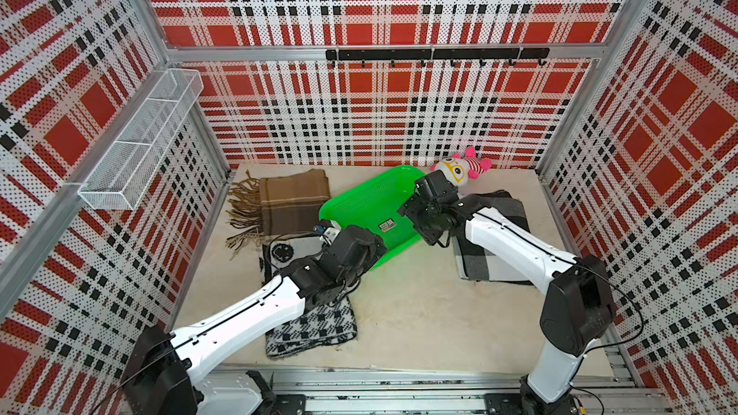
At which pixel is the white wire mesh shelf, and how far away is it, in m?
(120, 181), 0.695 m
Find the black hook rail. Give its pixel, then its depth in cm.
(392, 54), 89.8 cm
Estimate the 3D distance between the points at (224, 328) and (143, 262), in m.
0.533
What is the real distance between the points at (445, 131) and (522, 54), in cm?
33.9
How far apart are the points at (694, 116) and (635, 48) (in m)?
0.263
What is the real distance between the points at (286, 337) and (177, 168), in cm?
59.1
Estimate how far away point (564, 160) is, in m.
1.159
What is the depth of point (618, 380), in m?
0.817
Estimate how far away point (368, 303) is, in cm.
91.8
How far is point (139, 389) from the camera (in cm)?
43.1
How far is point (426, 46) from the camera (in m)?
0.910
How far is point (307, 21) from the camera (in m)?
0.866
